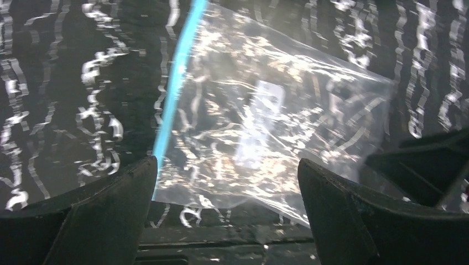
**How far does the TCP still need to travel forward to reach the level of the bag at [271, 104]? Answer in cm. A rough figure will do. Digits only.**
16

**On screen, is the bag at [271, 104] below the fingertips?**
no

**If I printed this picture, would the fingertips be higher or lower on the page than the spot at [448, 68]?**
lower

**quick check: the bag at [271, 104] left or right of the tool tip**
right

